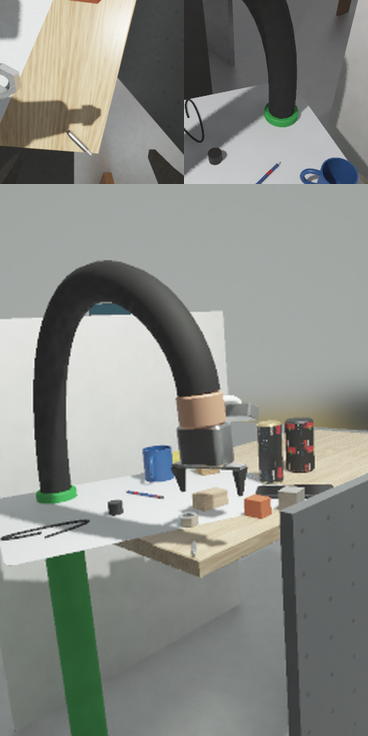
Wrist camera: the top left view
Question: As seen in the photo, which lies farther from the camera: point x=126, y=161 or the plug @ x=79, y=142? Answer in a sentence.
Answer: Of the pair point x=126, y=161 and the plug @ x=79, y=142, the one farther out is point x=126, y=161.

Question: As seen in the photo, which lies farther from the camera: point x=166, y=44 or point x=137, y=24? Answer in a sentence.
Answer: Of the pair point x=166, y=44 and point x=137, y=24, the one farther out is point x=137, y=24.

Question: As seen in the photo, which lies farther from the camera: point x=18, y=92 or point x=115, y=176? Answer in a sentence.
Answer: Of the pair point x=18, y=92 and point x=115, y=176, the one farther out is point x=115, y=176.

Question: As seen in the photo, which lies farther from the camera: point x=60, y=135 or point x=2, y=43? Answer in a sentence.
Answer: Of the pair point x=60, y=135 and point x=2, y=43, the one farther out is point x=60, y=135.

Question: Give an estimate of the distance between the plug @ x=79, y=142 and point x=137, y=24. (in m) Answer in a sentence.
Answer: Going straight from the plug @ x=79, y=142 to point x=137, y=24 covers 0.511 m.

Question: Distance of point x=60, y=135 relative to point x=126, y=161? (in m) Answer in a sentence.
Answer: The distance of point x=126, y=161 from point x=60, y=135 is about 1.236 m.

